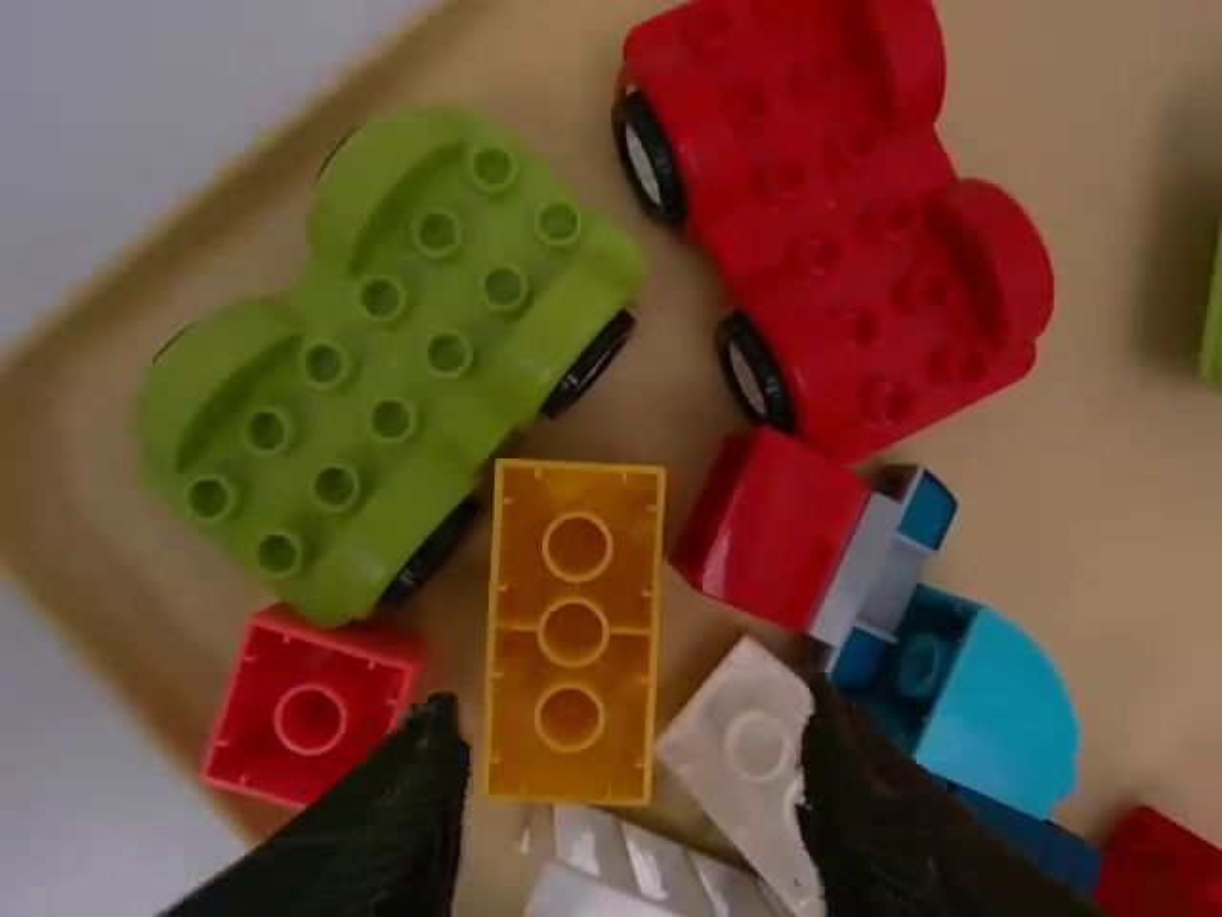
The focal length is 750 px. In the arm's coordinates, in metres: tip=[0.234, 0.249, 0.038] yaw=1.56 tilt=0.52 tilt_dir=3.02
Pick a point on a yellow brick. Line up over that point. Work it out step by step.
Yellow brick: at (575, 631)
Spot straight below the gripper: (616, 661)
Offset right in the picture ≈ -0.007 m
Offset up in the picture ≈ 0.006 m
Picture right, in the arm's axes = (cos(yaw), sin(yaw)) = (cos(1.56), sin(1.56)) = (0.011, 1.000)
Picture up, in the arm's axes = (-sin(yaw), cos(yaw)) = (-1.000, 0.011)
Move = offset right × picture right + offset up × picture up = -0.007 × (0.011, 1.000) + 0.006 × (-1.000, 0.011) = (-0.006, -0.007) m
Goal = tip + move = (0.234, 0.249) + (-0.006, -0.007) = (0.228, 0.242) m
Distance to move = √((-0.006)² + (-0.007)²) = 0.009 m
Lined up already (within 0.02 m)? 0.009 < 0.02, so yes
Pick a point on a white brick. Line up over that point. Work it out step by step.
White brick: at (749, 746)
Spot straight below the gripper: (616, 661)
Offset right in the picture ≈ 0.026 m
Offset up in the picture ≈ -0.018 m
Picture right, in the arm's axes = (cos(yaw), sin(yaw)) = (cos(1.56), sin(1.56)) = (0.011, 1.000)
Picture up, in the arm's axes = (-sin(yaw), cos(yaw)) = (-1.000, 0.011)
Move = offset right × picture right + offset up × picture up = 0.026 × (0.011, 1.000) + (-0.018) × (-1.000, 0.011) = (0.018, 0.026) m
Goal = tip + move = (0.234, 0.249) + (0.018, 0.026) = (0.252, 0.275) m
Distance to move = √(0.018² + 0.026²) = 0.032 m
Lined up already (within 0.02 m)? 0.032 ≥ 0.02, so no
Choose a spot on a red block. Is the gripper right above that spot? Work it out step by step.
Red block: at (776, 526)
Spot straight below the gripper: (616, 661)
Offset right in the picture ≈ 0.031 m
Offset up in the picture ≈ 0.025 m
Picture right, in the arm's axes = (cos(yaw), sin(yaw)) = (cos(1.56), sin(1.56)) = (0.011, 1.000)
Picture up, in the arm's axes = (-sin(yaw), cos(yaw)) = (-1.000, 0.011)
Move = offset right × picture right + offset up × picture up = 0.031 × (0.011, 1.000) + 0.025 × (-1.000, 0.011) = (-0.025, 0.031) m
Goal = tip + move = (0.234, 0.249) + (-0.025, 0.031) = (0.209, 0.280) m
Distance to move = √((-0.025)² + 0.031²) = 0.040 m
Lined up (within 0.02 m)? 0.040 ≥ 0.02, so no
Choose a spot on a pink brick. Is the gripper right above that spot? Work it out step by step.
Pink brick: at (312, 705)
Spot straight below the gripper: (616, 661)
Offset right in the picture ≈ -0.058 m
Offset up in the picture ≈ -0.009 m
Picture right, in the arm's axes = (cos(yaw), sin(yaw)) = (cos(1.56), sin(1.56)) = (0.011, 1.000)
Picture up, in the arm's axes = (-sin(yaw), cos(yaw)) = (-1.000, 0.011)
Move = offset right × picture right + offset up × picture up = -0.058 × (0.011, 1.000) + (-0.009) × (-1.000, 0.011) = (0.008, -0.058) m
Goal = tip + move = (0.234, 0.249) + (0.008, -0.058) = (0.242, 0.191) m
Distance to move = √(0.008² + (-0.058)²) = 0.059 m
Lined up (within 0.02 m)? 0.059 ≥ 0.02, so no
